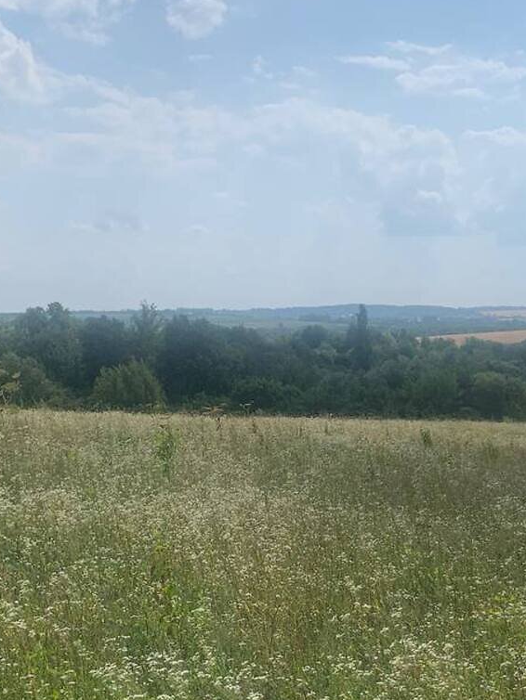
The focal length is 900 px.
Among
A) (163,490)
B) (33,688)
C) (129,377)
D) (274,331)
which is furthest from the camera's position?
(274,331)

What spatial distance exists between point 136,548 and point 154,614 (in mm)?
1604

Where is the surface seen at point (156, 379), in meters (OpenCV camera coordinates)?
(-4.95, 1.43, 42.04)

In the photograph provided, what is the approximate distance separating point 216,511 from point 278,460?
446 cm

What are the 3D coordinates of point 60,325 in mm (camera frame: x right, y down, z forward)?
(-11339, -1261, 51120)

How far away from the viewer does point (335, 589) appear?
23.0 feet

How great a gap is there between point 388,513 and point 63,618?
15.4 feet

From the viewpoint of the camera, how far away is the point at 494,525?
9.59m

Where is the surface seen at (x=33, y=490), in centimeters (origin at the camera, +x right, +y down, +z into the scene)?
(-253, 156, 980)

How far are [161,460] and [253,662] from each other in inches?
275

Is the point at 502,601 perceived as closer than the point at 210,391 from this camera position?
Yes

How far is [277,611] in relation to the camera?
640 centimetres

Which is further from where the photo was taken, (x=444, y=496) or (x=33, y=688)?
(x=444, y=496)

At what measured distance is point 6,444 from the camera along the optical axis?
1247 centimetres

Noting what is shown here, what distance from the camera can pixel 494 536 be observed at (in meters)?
9.09

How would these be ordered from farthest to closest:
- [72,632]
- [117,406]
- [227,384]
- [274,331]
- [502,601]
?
[274,331]
[227,384]
[117,406]
[502,601]
[72,632]

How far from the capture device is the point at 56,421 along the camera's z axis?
16.0 m

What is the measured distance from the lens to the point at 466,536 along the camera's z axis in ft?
29.4

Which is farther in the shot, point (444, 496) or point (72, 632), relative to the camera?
point (444, 496)

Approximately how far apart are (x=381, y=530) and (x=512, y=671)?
11.5 feet

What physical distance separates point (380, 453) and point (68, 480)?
6280 millimetres

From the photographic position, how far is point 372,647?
19.1 ft

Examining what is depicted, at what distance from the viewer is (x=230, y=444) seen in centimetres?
1515
